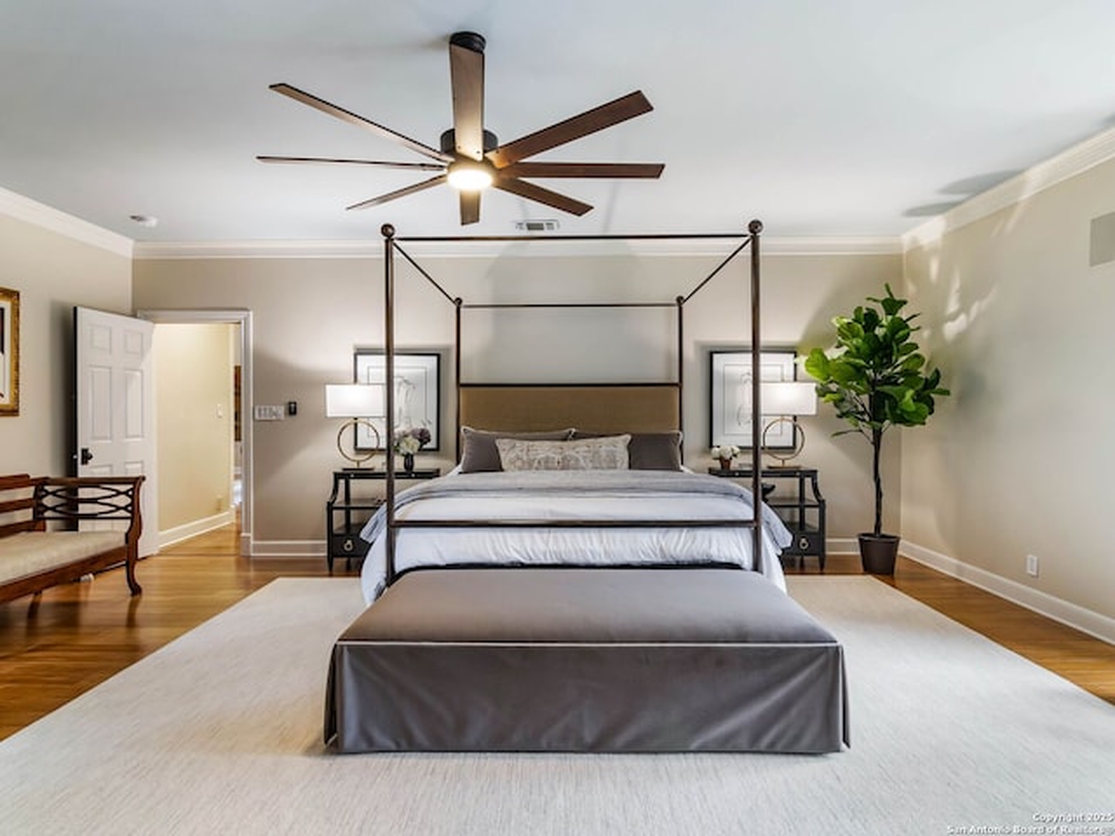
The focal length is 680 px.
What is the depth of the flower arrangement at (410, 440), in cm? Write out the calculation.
Opposite edges: (394, 441), (431, 441)
Physical span ≈ 29.0 cm
Apparent span = 431 - 394 = 37 px
Depth = focal length · physical span / apparent span = 680 · 29.0 / 37 = 533.0 cm
